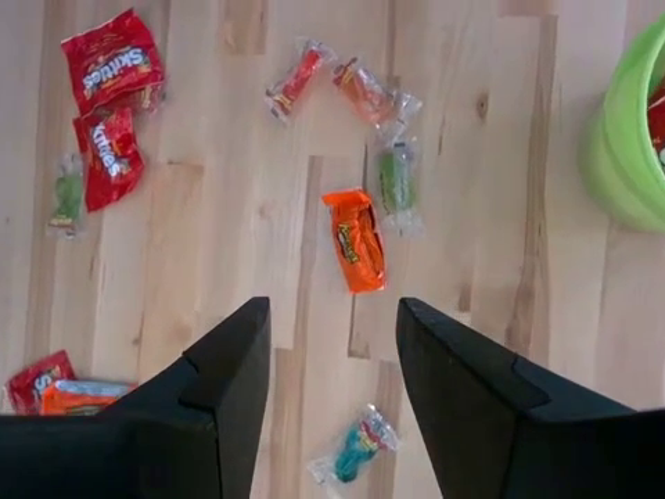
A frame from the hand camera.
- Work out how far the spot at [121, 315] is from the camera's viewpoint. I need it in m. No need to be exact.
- Maybe 0.38 m.
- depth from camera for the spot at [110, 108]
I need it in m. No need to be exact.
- I'd say 0.37 m.
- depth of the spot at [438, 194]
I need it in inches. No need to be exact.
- Maybe 14 in.
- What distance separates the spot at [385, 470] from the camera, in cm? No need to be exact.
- Approximately 35 cm.
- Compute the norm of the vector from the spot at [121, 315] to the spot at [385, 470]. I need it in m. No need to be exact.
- Close to 0.25 m.
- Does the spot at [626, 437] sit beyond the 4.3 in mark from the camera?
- no
